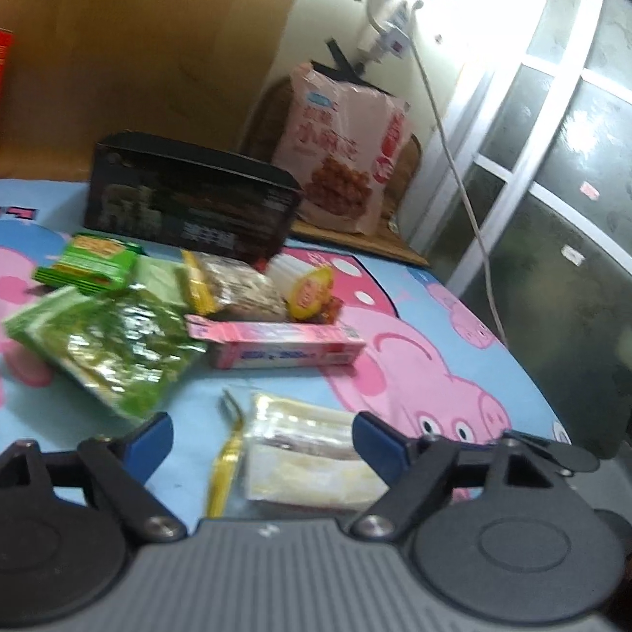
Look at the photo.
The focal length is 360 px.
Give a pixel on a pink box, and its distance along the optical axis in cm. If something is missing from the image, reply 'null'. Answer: 284,341, 22.8 cm
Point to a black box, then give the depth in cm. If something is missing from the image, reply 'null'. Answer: 192,200, 30.8 cm
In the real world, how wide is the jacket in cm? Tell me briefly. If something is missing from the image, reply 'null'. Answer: null
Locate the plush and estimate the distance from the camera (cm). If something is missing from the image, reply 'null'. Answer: null
